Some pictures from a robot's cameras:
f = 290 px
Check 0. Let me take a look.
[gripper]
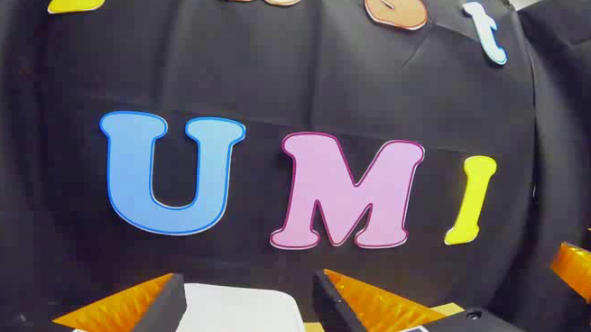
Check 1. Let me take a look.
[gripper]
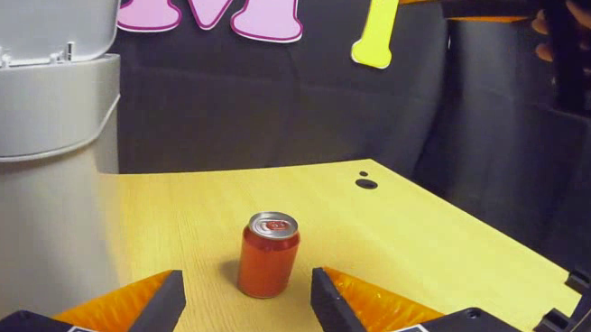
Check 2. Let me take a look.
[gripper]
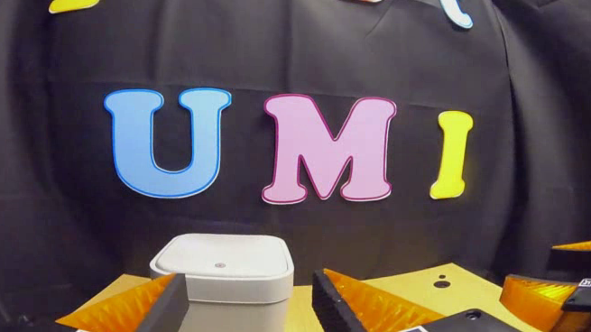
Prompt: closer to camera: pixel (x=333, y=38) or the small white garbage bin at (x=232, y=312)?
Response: the small white garbage bin at (x=232, y=312)

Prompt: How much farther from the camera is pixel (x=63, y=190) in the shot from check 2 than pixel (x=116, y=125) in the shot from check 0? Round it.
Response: 9cm

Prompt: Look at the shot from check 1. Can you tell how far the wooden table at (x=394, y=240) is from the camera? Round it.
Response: 50cm

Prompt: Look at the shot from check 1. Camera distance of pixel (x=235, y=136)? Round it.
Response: 61cm

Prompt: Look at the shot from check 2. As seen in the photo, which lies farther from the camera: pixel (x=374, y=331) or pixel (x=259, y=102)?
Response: pixel (x=259, y=102)

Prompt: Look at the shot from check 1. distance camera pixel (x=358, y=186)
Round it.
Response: 70cm

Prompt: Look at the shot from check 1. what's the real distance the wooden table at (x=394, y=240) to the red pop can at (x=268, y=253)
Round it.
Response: 30cm

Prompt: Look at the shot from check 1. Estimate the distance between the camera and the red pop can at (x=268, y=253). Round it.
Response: 30cm

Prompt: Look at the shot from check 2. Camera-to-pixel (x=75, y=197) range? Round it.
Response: 64cm

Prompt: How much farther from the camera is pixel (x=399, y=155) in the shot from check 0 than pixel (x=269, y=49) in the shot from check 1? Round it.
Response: 16cm

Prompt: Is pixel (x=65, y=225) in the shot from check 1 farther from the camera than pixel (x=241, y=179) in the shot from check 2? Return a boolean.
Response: false

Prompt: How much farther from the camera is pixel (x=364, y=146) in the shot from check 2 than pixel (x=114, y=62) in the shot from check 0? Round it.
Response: 24cm

